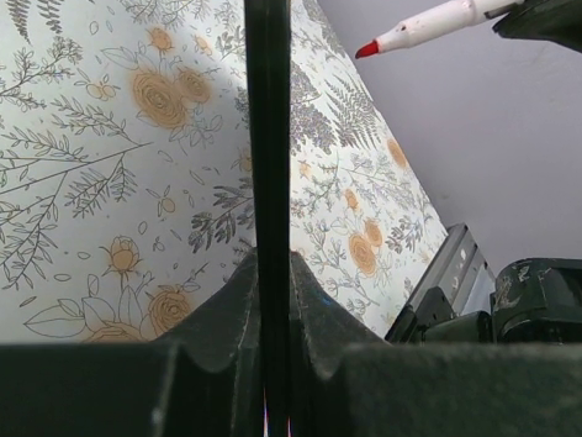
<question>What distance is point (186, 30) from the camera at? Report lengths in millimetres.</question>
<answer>~365 millimeters</answer>
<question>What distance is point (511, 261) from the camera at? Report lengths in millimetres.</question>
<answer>~669 millimeters</answer>
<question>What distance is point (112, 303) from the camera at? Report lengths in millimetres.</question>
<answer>~227 millimeters</answer>
